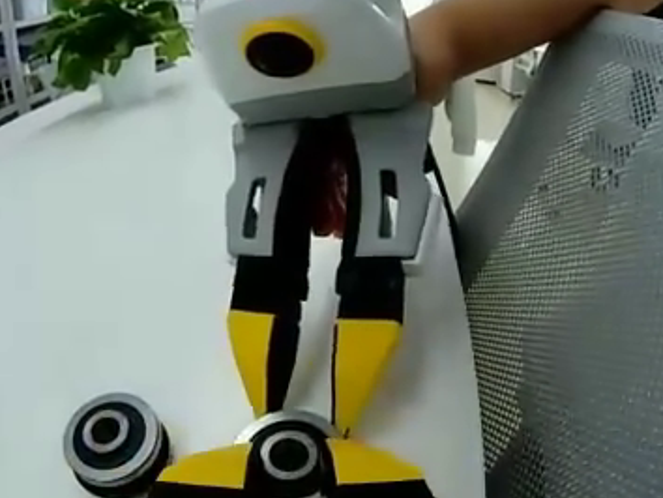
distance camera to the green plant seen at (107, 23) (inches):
24
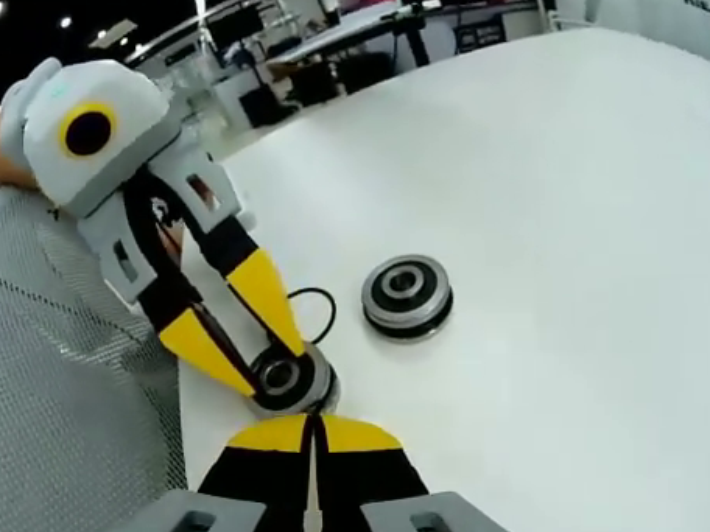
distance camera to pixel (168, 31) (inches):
123
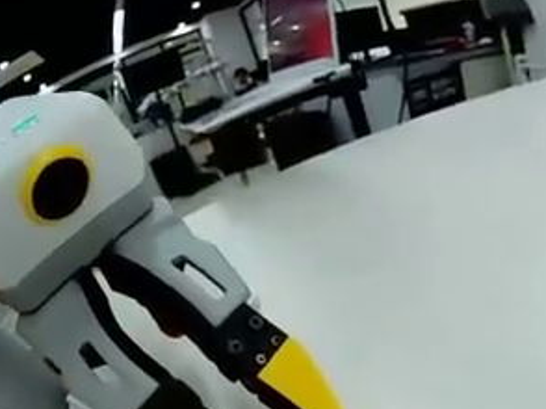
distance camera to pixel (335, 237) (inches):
13
